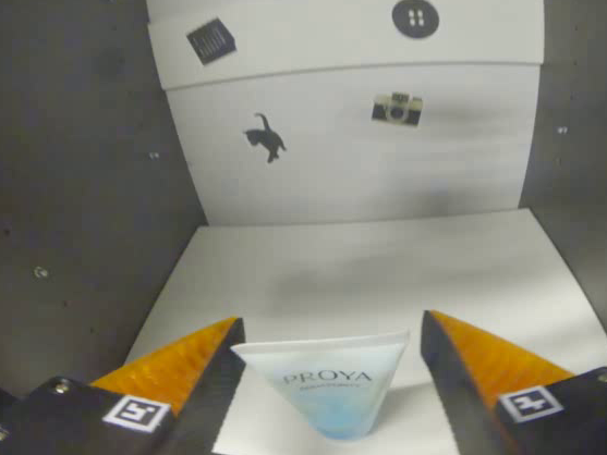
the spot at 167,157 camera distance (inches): 12
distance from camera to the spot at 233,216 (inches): 15
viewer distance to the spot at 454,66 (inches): 9
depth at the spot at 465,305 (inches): 9
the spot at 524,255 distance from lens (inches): 10
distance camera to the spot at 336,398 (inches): 4
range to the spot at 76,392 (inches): 3
